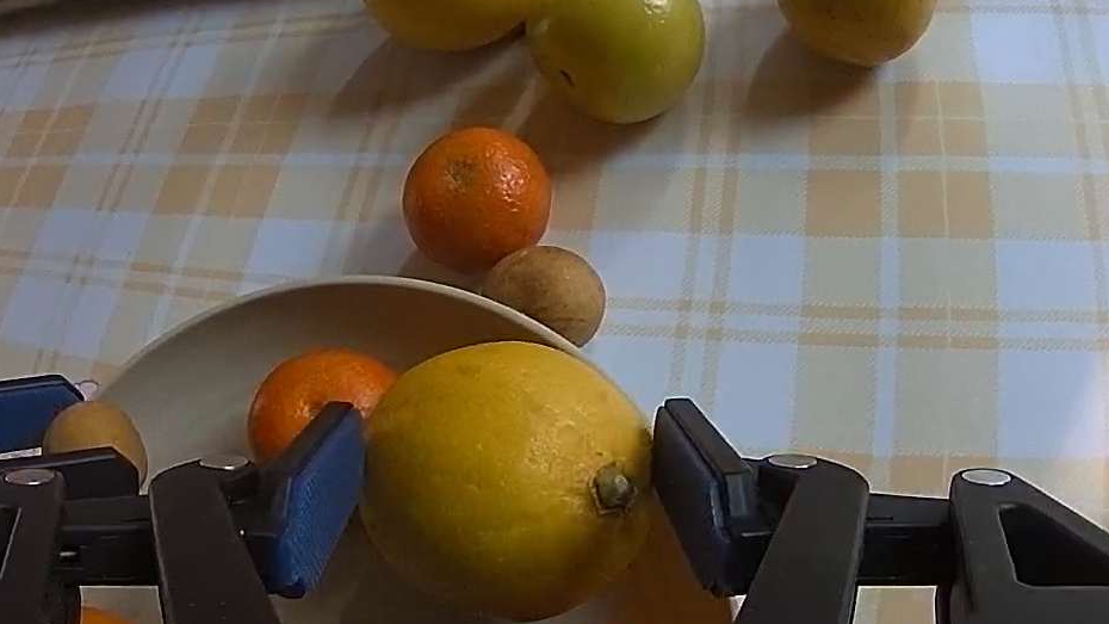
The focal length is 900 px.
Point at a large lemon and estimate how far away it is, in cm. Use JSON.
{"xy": [506, 459], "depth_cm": 12.9}
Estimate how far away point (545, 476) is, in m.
0.13
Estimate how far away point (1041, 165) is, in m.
0.20
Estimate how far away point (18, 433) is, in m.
0.20
